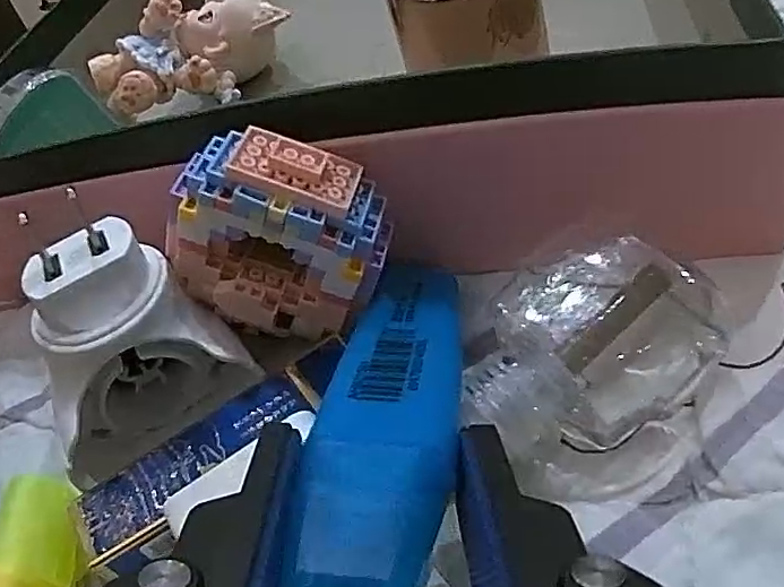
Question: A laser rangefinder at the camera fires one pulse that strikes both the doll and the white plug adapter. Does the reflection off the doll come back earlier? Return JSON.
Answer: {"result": "no"}

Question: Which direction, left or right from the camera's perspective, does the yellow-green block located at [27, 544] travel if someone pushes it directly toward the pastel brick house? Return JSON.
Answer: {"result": "right"}

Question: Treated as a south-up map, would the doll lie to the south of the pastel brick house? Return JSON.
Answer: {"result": "yes"}

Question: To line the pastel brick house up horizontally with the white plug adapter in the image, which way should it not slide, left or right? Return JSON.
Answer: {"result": "right"}

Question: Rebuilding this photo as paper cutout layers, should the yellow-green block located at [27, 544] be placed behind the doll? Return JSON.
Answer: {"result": "no"}

